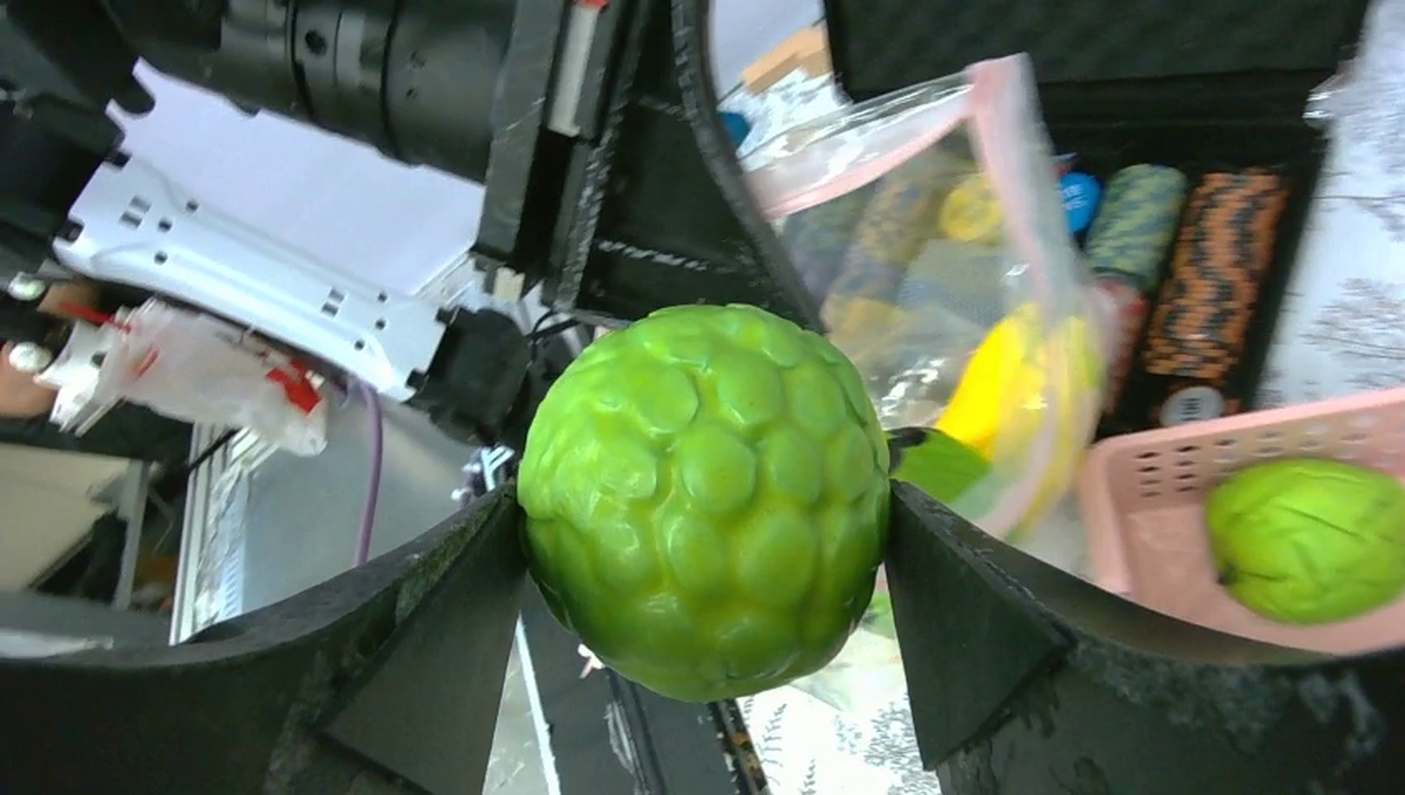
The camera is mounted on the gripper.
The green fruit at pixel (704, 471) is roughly 6.4 cm across.
